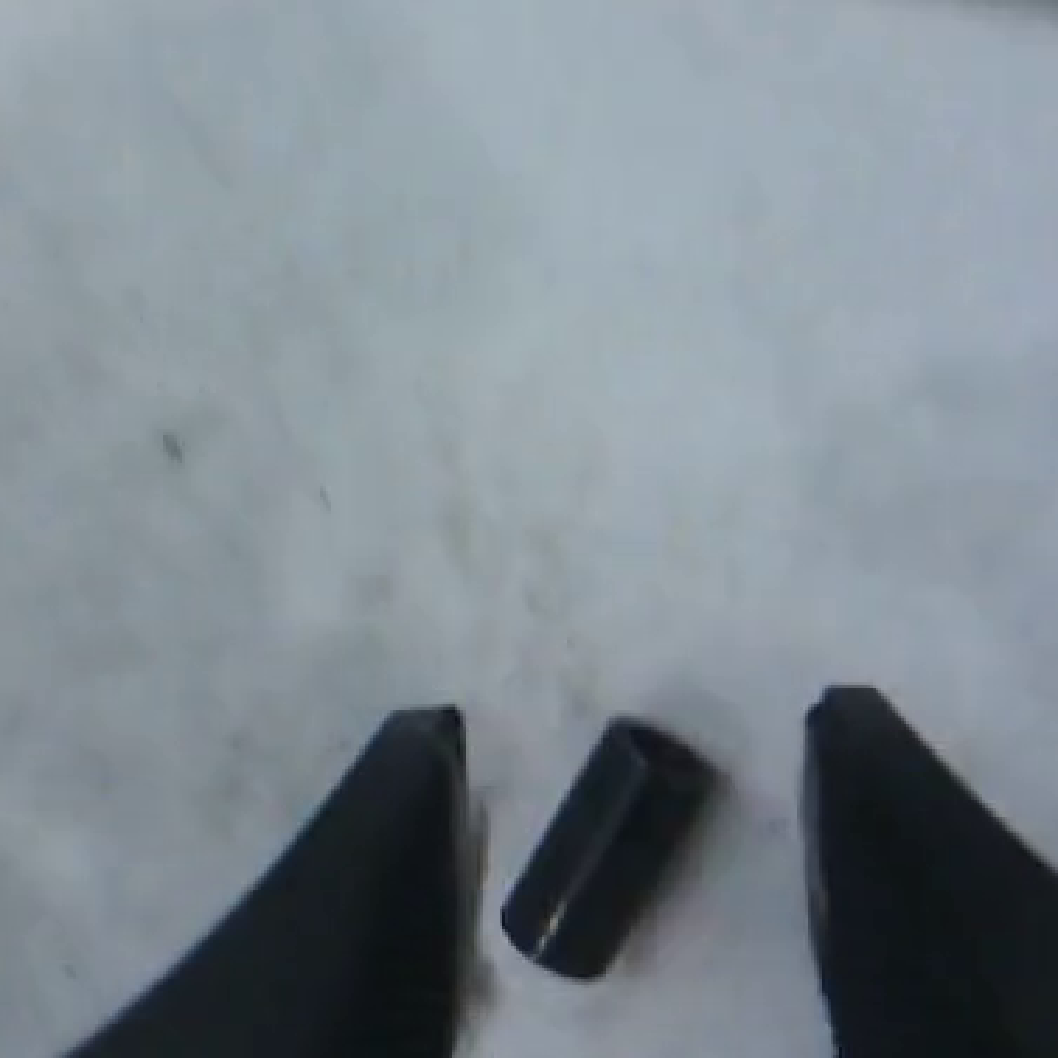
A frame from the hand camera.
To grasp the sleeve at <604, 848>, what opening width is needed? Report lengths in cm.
1.9 cm
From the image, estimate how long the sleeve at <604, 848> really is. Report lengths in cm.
4.0 cm
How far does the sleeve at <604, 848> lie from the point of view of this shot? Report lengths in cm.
21.4 cm
